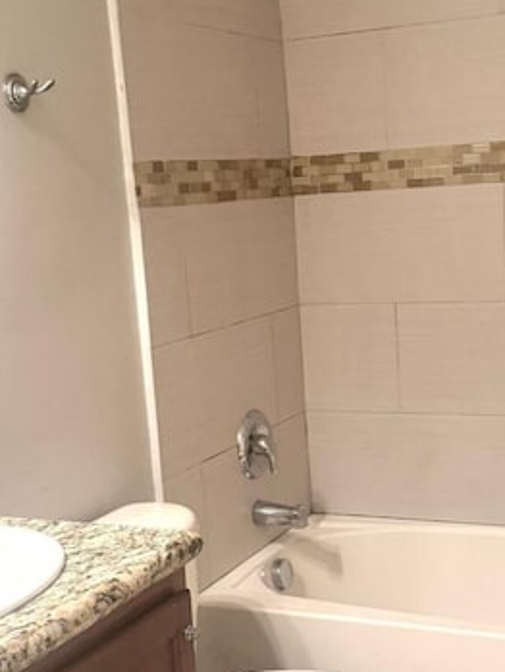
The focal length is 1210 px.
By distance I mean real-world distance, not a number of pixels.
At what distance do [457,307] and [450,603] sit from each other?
0.76 meters

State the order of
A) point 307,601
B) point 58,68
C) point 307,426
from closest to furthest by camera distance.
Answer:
point 58,68
point 307,601
point 307,426

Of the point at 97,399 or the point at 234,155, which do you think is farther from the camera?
the point at 234,155

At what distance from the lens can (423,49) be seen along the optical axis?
9.82ft

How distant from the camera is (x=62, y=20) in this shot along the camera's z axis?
2315 mm

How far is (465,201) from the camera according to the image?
9.82ft

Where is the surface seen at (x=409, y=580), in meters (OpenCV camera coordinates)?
(0.41, 0.63, 3.10)

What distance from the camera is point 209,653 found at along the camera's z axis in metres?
2.71

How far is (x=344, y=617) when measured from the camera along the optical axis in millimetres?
2622

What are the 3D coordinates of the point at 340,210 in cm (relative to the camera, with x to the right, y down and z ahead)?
(23, -32, 314)

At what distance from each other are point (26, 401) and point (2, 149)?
17.7 inches

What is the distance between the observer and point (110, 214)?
2.46m

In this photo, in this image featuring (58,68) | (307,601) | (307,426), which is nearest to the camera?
(58,68)

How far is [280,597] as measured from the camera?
2.74m

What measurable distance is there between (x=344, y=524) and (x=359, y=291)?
2.01 ft

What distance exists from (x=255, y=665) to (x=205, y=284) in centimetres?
87

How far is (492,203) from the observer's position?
117 inches

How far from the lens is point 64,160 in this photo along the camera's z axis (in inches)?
91.3

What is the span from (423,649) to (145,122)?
1254mm

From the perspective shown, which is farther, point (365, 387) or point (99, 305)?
point (365, 387)

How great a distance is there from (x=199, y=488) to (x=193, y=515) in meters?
0.25

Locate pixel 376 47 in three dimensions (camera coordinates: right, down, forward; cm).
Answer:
(31, -72, 304)
